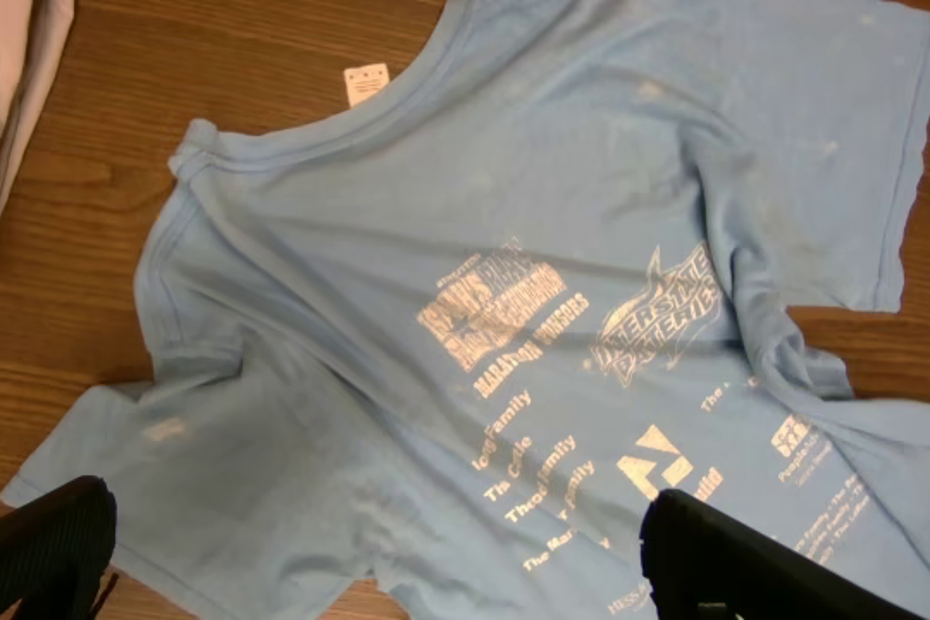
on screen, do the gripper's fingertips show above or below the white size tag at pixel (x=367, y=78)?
The gripper's fingertips appear below the white size tag at pixel (x=367, y=78) in the photo.
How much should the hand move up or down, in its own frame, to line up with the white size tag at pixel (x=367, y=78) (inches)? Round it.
Move the gripper 2 in up.
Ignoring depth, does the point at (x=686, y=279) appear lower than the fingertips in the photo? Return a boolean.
False.
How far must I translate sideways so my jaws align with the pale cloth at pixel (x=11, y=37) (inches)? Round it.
Should be 7 in to the left.
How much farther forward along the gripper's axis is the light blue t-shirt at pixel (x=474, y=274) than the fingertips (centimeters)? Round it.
About 25 cm.
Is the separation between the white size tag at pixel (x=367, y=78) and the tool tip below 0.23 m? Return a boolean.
False
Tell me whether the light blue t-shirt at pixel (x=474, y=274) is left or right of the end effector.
Right, I think.
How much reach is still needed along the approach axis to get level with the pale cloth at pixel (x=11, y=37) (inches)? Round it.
10 in ahead.
